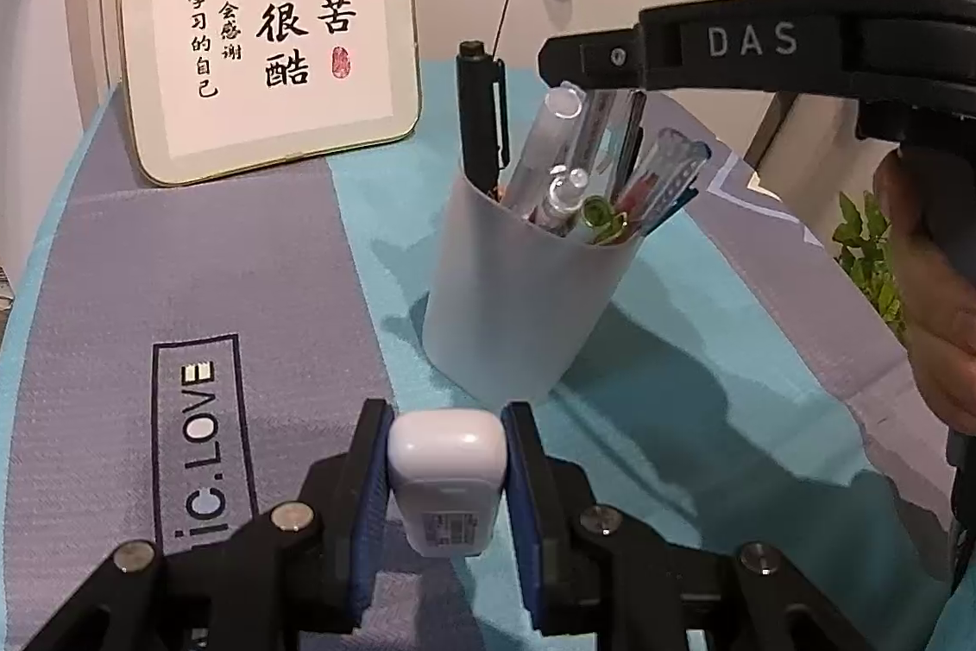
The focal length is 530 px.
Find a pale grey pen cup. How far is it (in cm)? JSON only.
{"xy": [516, 299], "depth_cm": 17.3}
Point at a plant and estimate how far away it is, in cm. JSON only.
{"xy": [861, 237], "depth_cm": 53.8}
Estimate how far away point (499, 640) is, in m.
0.15
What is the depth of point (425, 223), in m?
0.30
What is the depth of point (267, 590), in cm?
6.1
